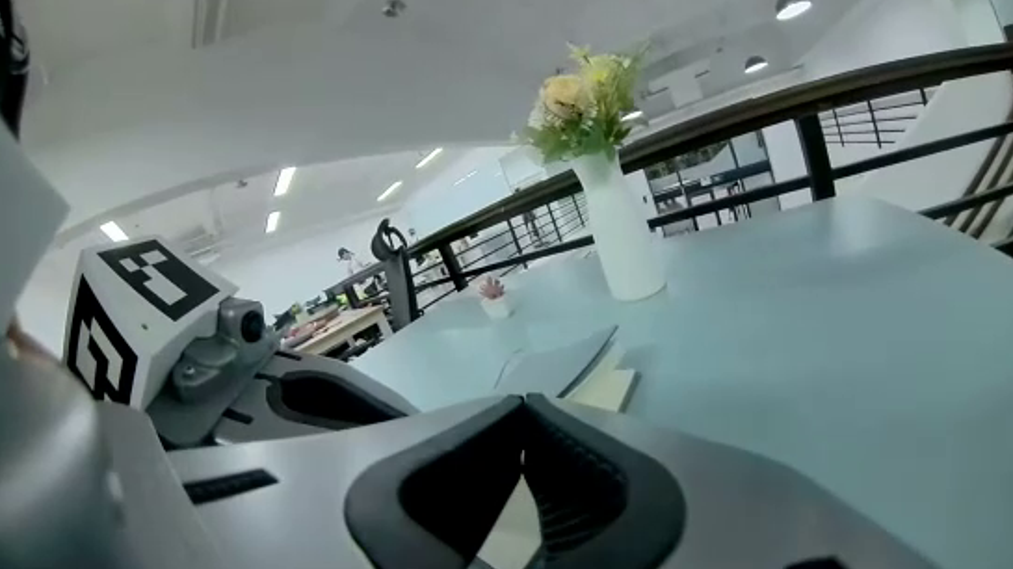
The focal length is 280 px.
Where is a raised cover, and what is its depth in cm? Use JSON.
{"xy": [558, 361], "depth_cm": 32.7}
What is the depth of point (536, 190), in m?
0.94
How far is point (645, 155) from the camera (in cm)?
72.6
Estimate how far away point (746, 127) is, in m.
0.57
